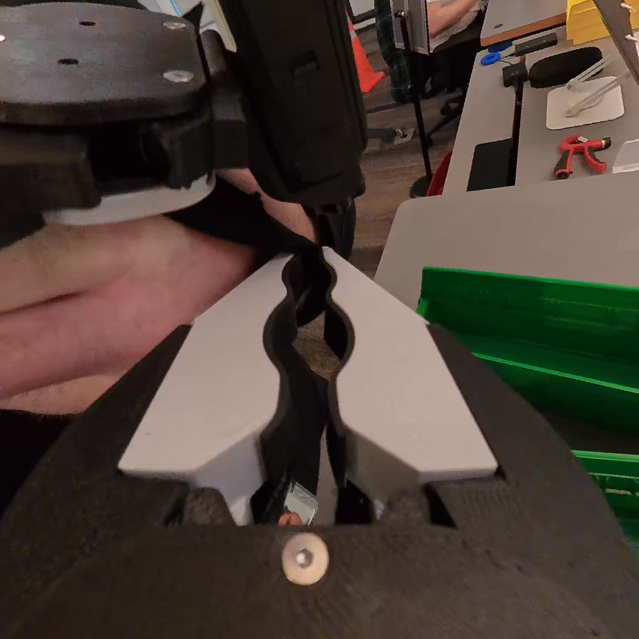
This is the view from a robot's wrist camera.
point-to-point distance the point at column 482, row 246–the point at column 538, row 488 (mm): 575
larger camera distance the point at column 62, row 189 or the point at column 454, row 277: point at column 454, row 277
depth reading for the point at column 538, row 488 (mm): 65
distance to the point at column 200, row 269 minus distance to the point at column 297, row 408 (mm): -326
